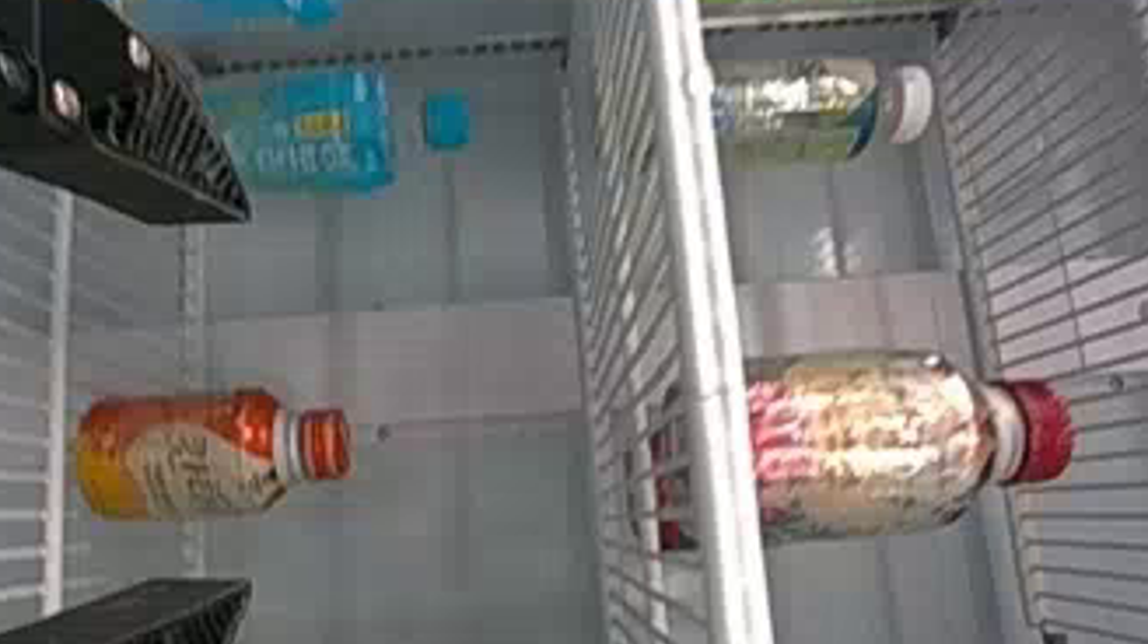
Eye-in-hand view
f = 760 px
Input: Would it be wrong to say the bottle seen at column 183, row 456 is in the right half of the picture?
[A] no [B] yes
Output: [B]
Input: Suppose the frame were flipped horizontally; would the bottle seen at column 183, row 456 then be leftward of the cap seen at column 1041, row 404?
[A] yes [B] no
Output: [B]
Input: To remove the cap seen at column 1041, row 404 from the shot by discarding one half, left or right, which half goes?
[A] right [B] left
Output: [A]
